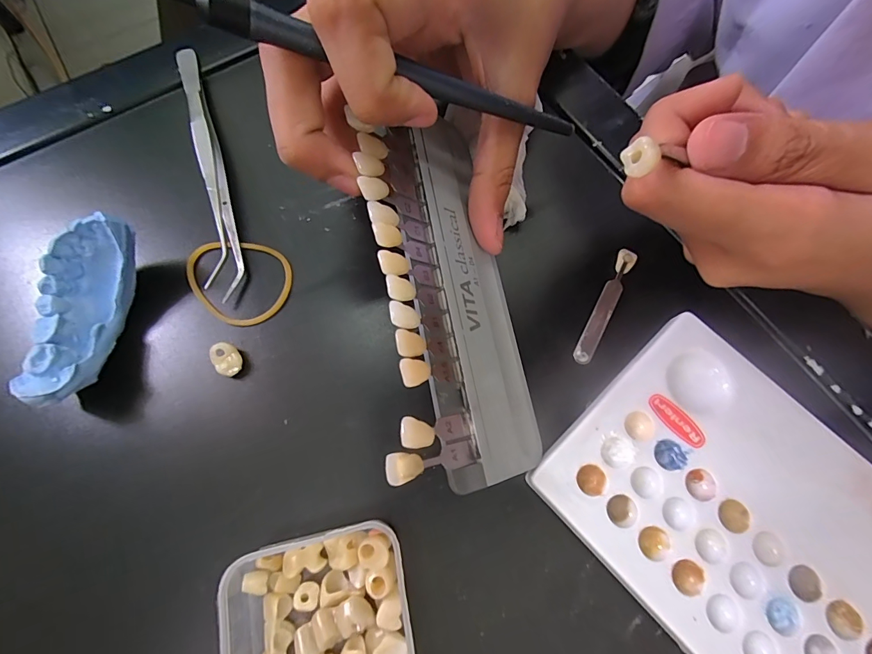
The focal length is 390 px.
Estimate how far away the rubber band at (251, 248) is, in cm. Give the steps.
Edge pixels: (186, 278), (293, 278)
Actual size across the view ≈ 4.6 cm
Apparent size = 293 - 186 = 107 px
Distance from the camera = focal length × actual size / apparent size = 390 × 4.6 / 107 = 16.8 cm
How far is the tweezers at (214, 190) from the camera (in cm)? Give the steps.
Edge pixels: (195, 51), (227, 302)
Actual size across the view ≈ 11.9 cm
Apparent size = √((227 - 195)² + (302 - 51)²) = 253 px
Distance from the camera = focal length × actual size / apparent size = 390 × 11.9 / 253 = 18.3 cm
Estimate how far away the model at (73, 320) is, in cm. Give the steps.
Edge pixels: (102, 213), (55, 401)
Actual size across the view ≈ 7.2 cm
Apparent size = √((102 - 55)² + (401 - 213)²) = 194 px
Distance from the camera = focal length × actual size / apparent size = 390 × 7.2 / 194 = 14.5 cm
